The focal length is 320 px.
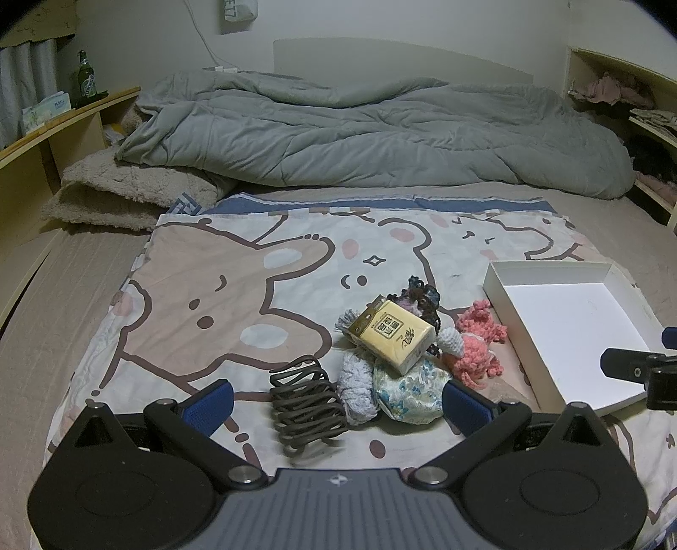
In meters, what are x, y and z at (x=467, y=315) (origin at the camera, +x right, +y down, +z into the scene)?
(0.160, 0.007, 0.369)

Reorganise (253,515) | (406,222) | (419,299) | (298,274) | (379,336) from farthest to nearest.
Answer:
1. (406,222)
2. (298,274)
3. (419,299)
4. (379,336)
5. (253,515)

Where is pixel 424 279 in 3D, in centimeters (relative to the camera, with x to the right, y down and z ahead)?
(13.5, -4.6, 47.8)

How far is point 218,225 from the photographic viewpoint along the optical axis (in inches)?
21.90

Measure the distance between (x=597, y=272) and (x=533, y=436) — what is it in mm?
598

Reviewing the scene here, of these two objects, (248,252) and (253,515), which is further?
(248,252)

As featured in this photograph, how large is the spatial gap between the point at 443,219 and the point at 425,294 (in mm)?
306

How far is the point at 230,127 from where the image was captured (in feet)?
2.071

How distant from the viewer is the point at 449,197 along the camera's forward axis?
720mm

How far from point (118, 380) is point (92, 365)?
0.049 m

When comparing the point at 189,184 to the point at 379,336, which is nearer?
the point at 379,336

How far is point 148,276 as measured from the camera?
0.453 metres

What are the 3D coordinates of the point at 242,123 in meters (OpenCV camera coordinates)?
(-0.237, -0.461, 0.659)

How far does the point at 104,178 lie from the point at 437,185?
83.1 centimetres

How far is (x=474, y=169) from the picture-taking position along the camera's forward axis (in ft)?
2.549

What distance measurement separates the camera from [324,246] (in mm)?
535

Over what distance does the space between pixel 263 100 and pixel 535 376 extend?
3.130 ft

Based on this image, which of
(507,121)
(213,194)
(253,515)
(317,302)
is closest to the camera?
(253,515)

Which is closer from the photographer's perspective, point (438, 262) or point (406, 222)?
point (438, 262)

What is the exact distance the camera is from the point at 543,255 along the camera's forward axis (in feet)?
1.743

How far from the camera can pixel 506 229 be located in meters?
0.590

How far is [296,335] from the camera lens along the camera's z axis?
15.83 inches

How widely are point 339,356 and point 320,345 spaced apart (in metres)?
0.029
